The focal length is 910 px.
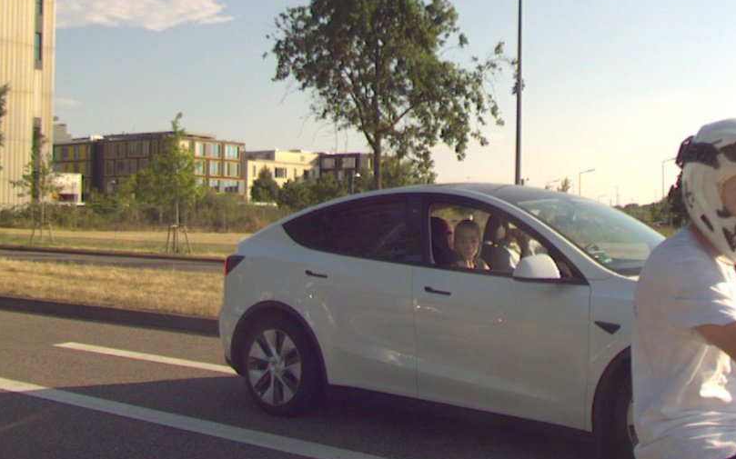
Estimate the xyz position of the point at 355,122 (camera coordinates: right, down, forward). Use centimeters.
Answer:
(-41, -368, 3195)

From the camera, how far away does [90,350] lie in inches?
379

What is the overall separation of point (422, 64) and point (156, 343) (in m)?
18.0

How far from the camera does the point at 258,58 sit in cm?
2839

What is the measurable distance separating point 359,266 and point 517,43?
20966 mm

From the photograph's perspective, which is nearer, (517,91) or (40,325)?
(40,325)

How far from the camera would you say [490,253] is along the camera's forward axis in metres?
6.34

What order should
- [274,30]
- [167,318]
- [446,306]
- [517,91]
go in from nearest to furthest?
[446,306]
[167,318]
[517,91]
[274,30]

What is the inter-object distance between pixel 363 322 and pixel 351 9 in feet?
73.5

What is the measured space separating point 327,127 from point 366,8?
6.01 m

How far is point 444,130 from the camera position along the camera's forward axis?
30.9 meters

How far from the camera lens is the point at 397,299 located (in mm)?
5713

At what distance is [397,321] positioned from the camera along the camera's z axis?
572 centimetres

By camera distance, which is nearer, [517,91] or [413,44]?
[517,91]

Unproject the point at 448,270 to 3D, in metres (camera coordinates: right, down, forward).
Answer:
(0.50, 0.24, 5.59)

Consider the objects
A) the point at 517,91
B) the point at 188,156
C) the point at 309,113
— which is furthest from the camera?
the point at 188,156

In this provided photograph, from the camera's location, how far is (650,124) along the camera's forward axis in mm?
2346

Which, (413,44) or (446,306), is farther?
(413,44)

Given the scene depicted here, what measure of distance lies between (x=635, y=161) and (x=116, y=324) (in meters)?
10.2

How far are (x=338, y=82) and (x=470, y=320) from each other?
26.2 m

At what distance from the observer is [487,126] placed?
2904cm

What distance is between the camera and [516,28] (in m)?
25.7

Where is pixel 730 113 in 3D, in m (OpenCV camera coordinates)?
(0.85, -0.26, 2.08)
